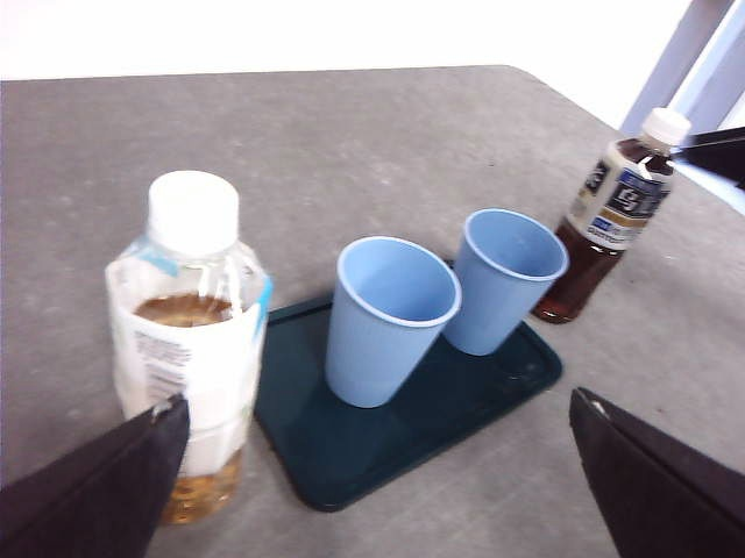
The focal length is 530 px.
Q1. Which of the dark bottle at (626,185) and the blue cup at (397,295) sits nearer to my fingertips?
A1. The blue cup.

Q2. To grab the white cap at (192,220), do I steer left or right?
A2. Left.

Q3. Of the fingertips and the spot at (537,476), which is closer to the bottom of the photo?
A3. The spot at (537,476).

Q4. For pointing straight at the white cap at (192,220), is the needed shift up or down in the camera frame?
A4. Up.

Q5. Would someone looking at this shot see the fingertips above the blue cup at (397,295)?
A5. No.

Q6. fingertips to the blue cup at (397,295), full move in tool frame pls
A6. 11 mm right, 78 mm down, 261 mm forward.

